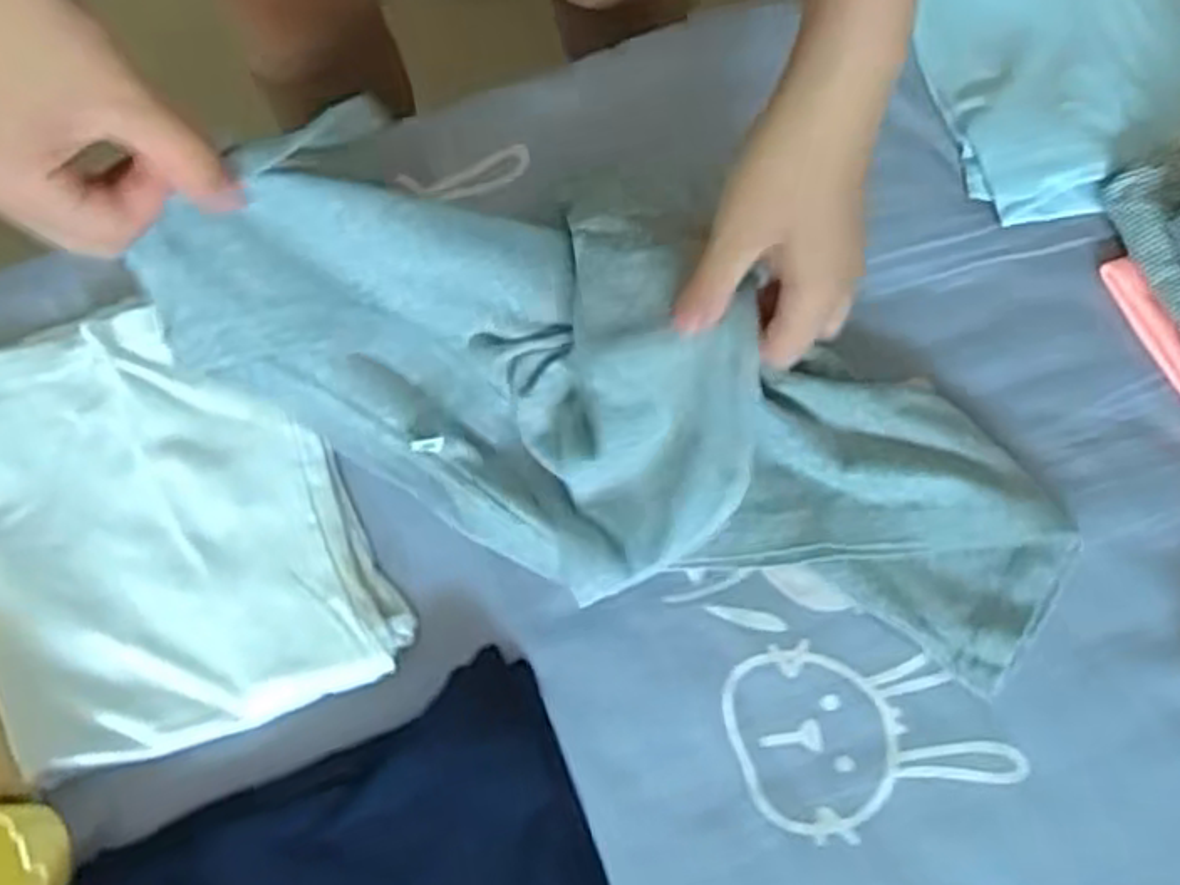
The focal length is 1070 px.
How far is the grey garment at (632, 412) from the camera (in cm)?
46.9
